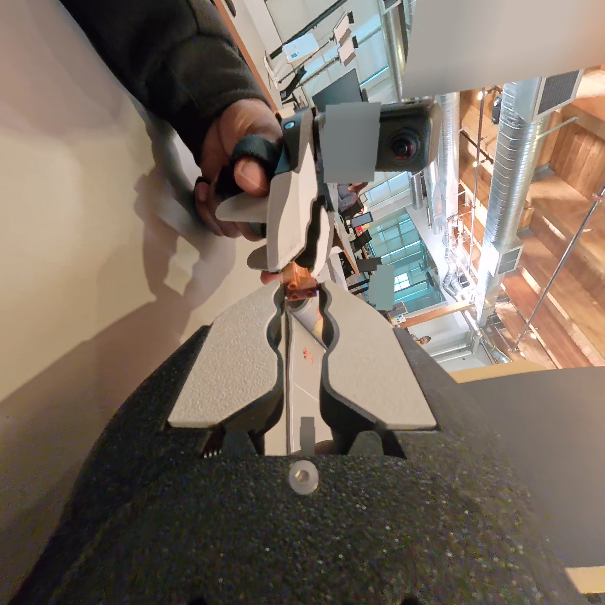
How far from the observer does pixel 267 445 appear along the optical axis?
206mm

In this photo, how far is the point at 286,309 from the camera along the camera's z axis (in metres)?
0.329

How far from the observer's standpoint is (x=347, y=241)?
314.4 centimetres

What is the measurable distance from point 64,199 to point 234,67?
0.169m

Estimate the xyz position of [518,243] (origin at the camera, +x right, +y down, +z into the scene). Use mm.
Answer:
(3186, -873, 3750)

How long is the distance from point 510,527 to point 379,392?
3.4 cm

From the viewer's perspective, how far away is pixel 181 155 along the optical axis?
24.7cm

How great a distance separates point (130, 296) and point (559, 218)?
4.583 metres

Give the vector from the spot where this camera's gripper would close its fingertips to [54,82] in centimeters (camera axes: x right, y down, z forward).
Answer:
(-14.8, -12.2, 0.8)

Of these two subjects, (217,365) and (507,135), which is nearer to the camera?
(217,365)

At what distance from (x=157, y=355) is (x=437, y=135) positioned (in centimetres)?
24.3

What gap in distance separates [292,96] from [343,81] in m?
1.467

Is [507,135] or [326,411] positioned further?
[507,135]

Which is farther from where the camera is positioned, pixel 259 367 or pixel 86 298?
pixel 86 298

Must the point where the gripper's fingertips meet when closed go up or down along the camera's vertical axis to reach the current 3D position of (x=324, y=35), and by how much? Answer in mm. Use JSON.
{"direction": "up", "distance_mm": 4644}

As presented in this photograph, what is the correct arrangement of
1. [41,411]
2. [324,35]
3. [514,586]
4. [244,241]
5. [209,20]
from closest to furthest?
1. [514,586]
2. [41,411]
3. [209,20]
4. [244,241]
5. [324,35]

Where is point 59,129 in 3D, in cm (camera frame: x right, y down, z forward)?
(-13.8, -9.8, 14.4)

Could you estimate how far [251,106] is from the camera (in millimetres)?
195

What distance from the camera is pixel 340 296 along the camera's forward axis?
4.44 inches

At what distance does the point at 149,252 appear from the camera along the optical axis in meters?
0.169

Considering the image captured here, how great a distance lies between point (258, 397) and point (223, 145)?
207 mm

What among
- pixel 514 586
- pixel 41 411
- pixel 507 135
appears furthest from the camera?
pixel 507 135

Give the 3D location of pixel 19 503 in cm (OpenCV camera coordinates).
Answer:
(-9.3, 6.6, 8.4)

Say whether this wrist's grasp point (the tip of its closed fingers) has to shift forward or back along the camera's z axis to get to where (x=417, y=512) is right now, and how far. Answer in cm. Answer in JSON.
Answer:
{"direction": "back", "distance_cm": 9.9}

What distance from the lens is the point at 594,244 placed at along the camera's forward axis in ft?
9.433

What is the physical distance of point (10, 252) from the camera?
4.13 inches

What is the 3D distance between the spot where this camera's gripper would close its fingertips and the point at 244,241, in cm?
18.0
